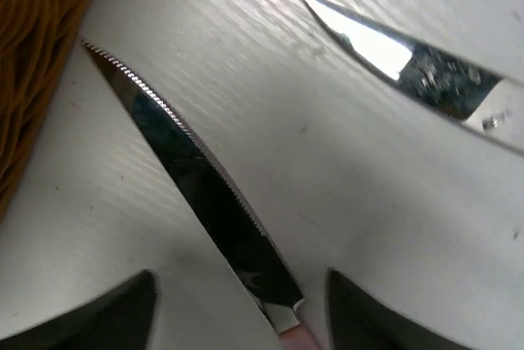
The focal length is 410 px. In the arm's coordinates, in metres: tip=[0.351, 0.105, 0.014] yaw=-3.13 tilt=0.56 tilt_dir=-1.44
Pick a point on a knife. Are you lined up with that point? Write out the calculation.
Knife: at (522, 119)
Where the gripper would land: (241, 276)
Error right in the image ≈ 0.088 m
Error up in the image ≈ 0.058 m
Image right, in the arm's axes = (cos(yaw), sin(yaw)) = (cos(-3.13), sin(-3.13)) = (-1.000, -0.012)
Image up, in the arm's axes = (-sin(yaw), cos(yaw)) = (0.012, -1.000)
Move = error right * image right + error up * image up = 0.088 * (-1.000, -0.012) + 0.058 * (0.012, -1.000) = (-0.087, -0.059) m
New position = tip + move = (0.351, 0.105) + (-0.087, -0.059) = (0.264, 0.046) m
Length of the move = sqrt((-0.087)^2 + (-0.059)^2) = 0.105 m
Lined up (within 0.02 m)? 0.105 >= 0.02, so no
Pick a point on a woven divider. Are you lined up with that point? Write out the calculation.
Woven divider: at (2, 36)
Where the gripper would land: (241, 276)
Error right in the image ≈ -0.048 m
Error up in the image ≈ 0.076 m
Image right, in the arm's axes = (cos(yaw), sin(yaw)) = (cos(-3.13), sin(-3.13)) = (-1.000, -0.012)
Image up, in the arm's axes = (-sin(yaw), cos(yaw)) = (0.012, -1.000)
Move = error right * image right + error up * image up = -0.048 * (-1.000, -0.012) + 0.076 * (0.012, -1.000) = (0.049, -0.075) m
New position = tip + move = (0.351, 0.105) + (0.049, -0.075) = (0.400, 0.030) m
Length of the move = sqrt(0.049^2 + (-0.075)^2) = 0.090 m
Lined up (within 0.02 m)? 0.090 >= 0.02, so no
